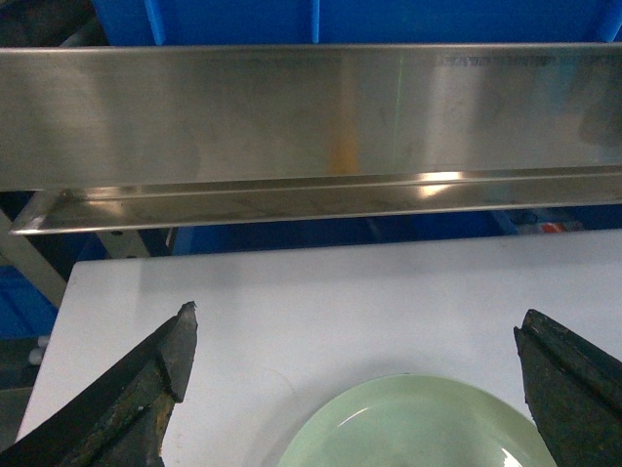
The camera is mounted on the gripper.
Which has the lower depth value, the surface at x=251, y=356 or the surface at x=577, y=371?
surface at x=577, y=371
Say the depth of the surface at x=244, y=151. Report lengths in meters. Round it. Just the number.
0.20
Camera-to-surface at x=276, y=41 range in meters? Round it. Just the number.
0.18
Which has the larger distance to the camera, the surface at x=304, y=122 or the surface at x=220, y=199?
surface at x=220, y=199
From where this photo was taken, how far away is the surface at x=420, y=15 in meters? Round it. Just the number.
0.18
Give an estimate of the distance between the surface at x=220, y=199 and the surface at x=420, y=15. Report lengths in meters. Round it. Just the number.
0.14
